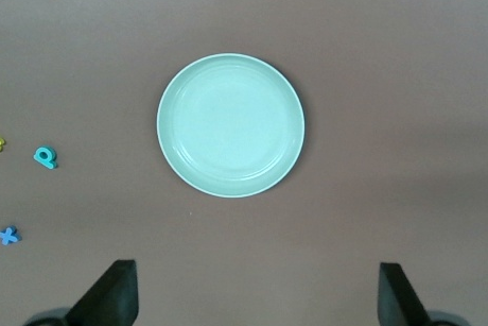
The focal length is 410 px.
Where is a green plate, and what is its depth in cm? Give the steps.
Pixel: (230, 124)
Edges: (156, 125), (305, 125)
Apparent span = 305 - 156 = 149 px
True span: about 20.2 cm
Depth = focal length * true span / apparent span = 410 * 20.2 / 149 = 55.6 cm
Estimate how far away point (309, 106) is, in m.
0.572
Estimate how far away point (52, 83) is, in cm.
57.1
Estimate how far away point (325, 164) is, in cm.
58.8
